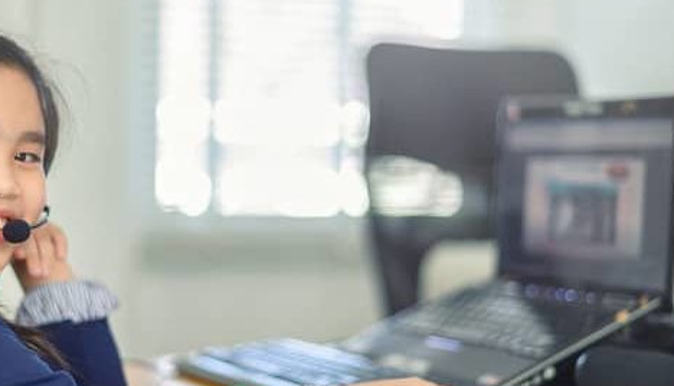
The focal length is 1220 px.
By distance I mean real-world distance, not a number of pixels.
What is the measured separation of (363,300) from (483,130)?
803 mm

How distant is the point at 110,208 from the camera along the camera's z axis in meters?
2.58

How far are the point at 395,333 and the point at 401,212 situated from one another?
0.70m

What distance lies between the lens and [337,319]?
113 inches

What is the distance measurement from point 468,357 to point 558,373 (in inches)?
4.4

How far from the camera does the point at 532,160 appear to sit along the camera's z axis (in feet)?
5.10

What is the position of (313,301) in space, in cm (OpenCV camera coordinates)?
(-6, 25, 285)

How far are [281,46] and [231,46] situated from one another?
13 centimetres

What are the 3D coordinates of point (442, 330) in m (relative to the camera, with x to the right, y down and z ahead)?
(0.12, 0.16, 1.43)

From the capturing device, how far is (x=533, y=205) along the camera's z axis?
1.54 meters

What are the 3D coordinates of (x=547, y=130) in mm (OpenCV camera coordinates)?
(265, -79, 1538)

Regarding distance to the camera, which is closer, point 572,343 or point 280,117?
point 572,343

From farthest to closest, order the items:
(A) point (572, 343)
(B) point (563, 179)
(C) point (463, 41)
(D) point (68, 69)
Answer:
1. (C) point (463, 41)
2. (D) point (68, 69)
3. (B) point (563, 179)
4. (A) point (572, 343)

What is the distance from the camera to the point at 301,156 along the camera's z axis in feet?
9.32

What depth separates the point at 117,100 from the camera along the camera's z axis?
8.45ft

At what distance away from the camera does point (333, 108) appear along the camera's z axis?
2.89 metres

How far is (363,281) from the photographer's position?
2.91 metres

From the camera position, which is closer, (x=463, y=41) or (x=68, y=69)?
(x=68, y=69)

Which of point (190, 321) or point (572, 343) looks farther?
point (190, 321)

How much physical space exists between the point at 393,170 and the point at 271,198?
0.70 metres

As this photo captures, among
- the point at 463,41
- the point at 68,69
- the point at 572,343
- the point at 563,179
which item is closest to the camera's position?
the point at 572,343

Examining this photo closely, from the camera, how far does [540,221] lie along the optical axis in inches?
60.2

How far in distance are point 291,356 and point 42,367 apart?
540mm
